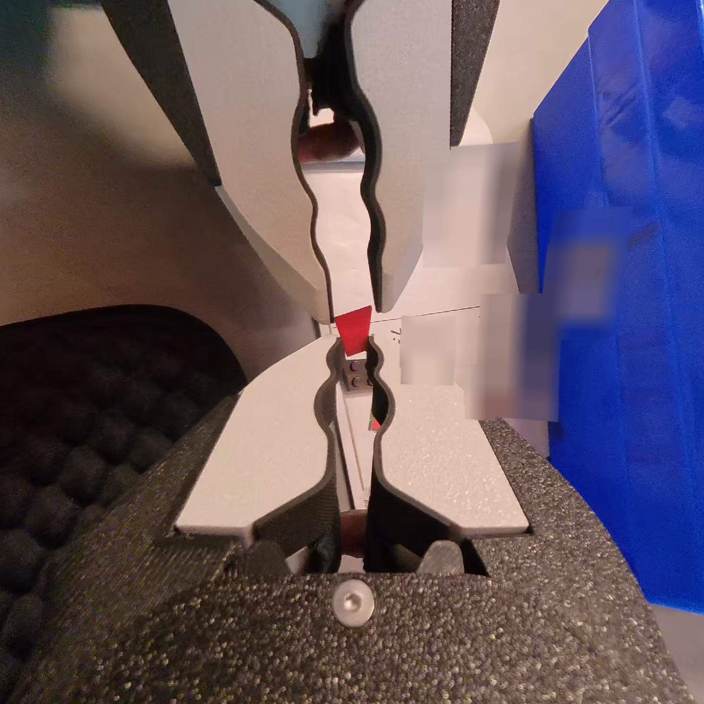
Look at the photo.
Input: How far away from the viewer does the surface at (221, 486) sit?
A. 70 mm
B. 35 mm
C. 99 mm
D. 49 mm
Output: A
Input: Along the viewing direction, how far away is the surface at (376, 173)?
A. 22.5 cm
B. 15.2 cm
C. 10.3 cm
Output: C
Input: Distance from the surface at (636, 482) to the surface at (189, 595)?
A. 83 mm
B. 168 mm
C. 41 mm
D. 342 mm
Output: B
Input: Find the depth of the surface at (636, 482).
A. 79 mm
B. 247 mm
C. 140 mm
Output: C
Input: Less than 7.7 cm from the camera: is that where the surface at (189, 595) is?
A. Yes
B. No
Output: A
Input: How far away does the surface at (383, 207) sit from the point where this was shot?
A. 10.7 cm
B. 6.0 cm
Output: A
